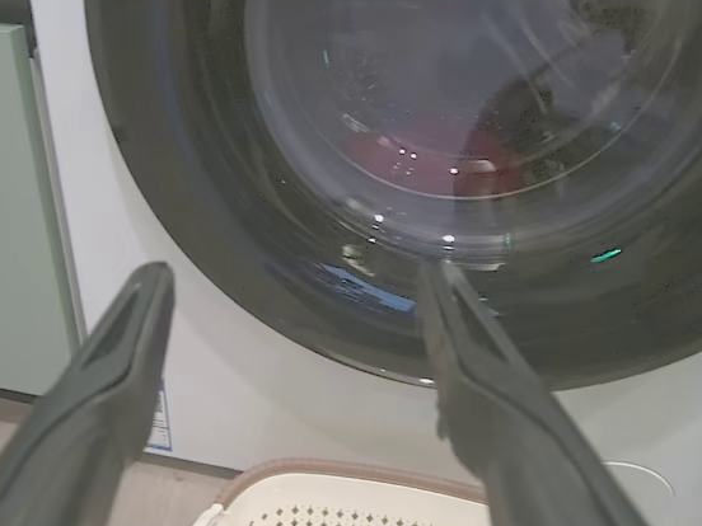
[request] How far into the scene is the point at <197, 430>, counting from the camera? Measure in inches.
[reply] 25.1 inches.
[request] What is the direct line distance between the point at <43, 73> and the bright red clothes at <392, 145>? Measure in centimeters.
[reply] 25.8 centimeters.
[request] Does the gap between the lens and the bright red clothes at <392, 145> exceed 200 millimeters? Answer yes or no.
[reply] Yes.
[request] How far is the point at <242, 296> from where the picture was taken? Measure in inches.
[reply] 18.8 inches.
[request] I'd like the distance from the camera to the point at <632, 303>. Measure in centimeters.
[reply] 42.7 centimeters.
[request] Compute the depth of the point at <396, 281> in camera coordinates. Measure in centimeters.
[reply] 46.8 centimeters.
